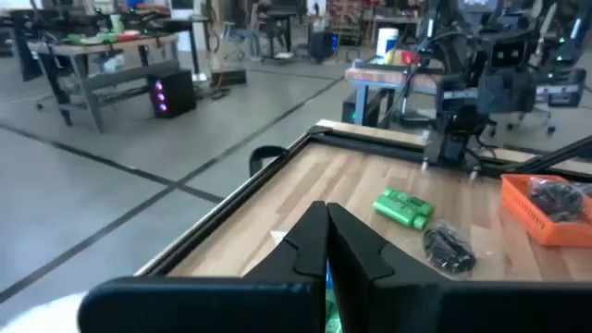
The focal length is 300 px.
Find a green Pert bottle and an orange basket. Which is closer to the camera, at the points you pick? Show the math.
Green Pert bottle: pixel (424, 208), depth ~ 55.0 cm
Orange basket: pixel (566, 234), depth ~ 47.4 cm
Depths: 47.4 < 55.0
Answer: orange basket
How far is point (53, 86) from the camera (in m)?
3.22
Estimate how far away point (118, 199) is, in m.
2.16
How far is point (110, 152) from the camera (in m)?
2.86
